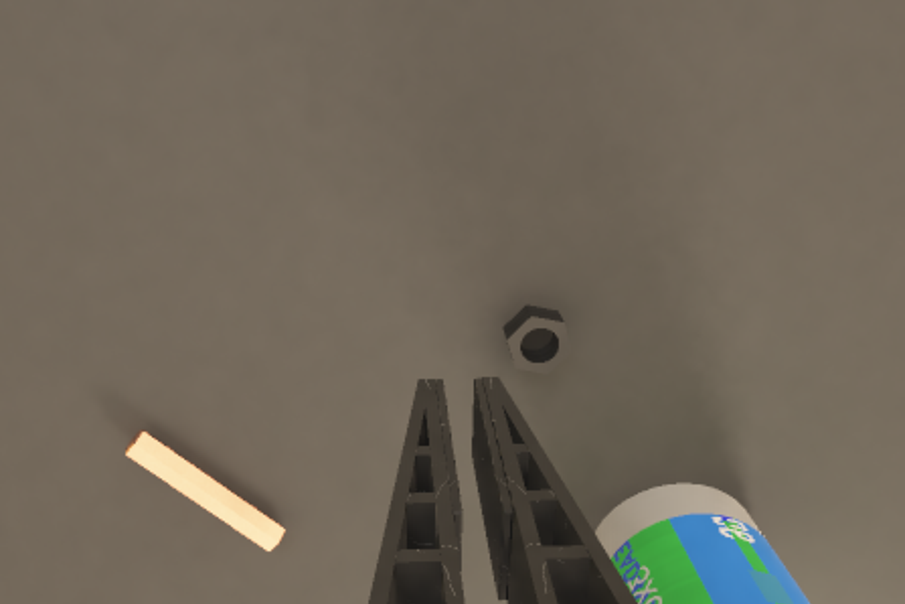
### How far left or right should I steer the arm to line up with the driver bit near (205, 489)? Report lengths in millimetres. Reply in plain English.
67 mm left, roughly.

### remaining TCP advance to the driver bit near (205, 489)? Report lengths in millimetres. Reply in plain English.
59 mm or so.

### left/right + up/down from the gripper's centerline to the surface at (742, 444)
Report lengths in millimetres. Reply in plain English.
Translate 94 mm right and 54 mm down.

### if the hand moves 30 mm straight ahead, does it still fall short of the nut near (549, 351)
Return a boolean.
true

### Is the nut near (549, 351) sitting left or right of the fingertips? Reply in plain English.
I'm going with right.

